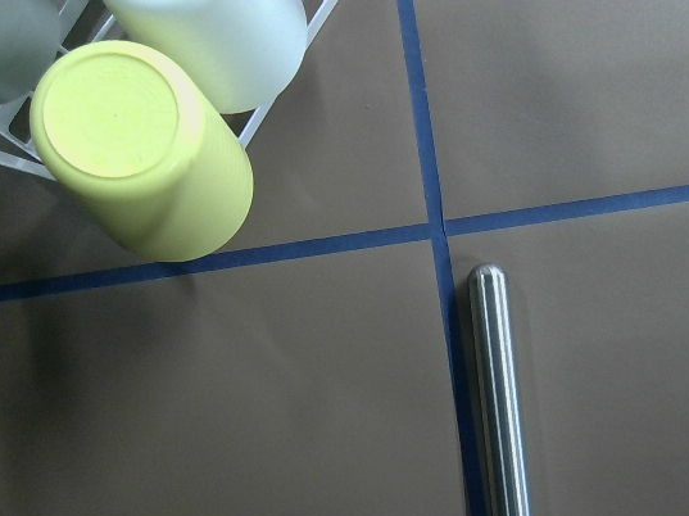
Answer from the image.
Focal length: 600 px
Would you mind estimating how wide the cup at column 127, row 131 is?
about 5.8 cm
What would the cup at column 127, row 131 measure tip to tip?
about 9.3 cm
